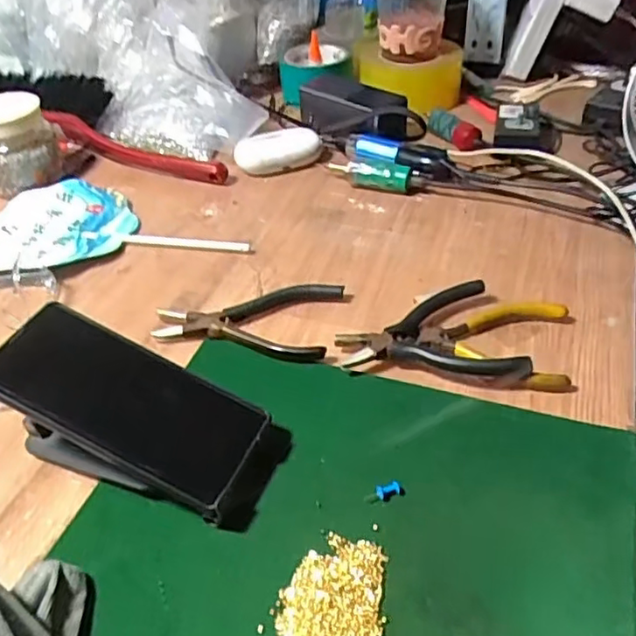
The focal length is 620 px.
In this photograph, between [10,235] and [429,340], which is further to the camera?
[10,235]

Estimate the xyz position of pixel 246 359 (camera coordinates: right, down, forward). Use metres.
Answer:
(-0.053, 0.031, 0.460)

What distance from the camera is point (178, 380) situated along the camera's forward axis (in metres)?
0.390

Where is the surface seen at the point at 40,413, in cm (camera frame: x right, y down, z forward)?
(-15.9, 5.5, 35.2)

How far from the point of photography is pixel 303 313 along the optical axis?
1.601 ft

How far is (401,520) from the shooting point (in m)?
0.349

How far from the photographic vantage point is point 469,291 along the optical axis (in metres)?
0.475

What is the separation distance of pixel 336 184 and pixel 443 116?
0.491 feet

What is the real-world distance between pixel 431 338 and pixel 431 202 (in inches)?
7.99

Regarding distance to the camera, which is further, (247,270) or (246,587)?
(247,270)

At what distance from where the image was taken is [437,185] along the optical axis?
1.982ft

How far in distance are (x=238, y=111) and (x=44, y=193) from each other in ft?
0.726

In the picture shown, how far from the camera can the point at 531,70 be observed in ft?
2.620

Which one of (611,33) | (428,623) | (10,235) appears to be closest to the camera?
(428,623)

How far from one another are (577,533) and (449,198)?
1.161ft

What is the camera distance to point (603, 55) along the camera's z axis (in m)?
0.815

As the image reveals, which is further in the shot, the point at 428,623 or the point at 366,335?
the point at 366,335

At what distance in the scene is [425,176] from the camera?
60.5 centimetres

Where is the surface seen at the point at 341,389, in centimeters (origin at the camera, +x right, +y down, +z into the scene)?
(1.6, 5.0, 42.8)

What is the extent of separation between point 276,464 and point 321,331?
4.78 inches

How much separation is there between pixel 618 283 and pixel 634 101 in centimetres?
16.7

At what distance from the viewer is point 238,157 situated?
667mm

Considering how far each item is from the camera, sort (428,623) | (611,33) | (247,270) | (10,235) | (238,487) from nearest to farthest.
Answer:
(428,623) → (238,487) → (247,270) → (10,235) → (611,33)
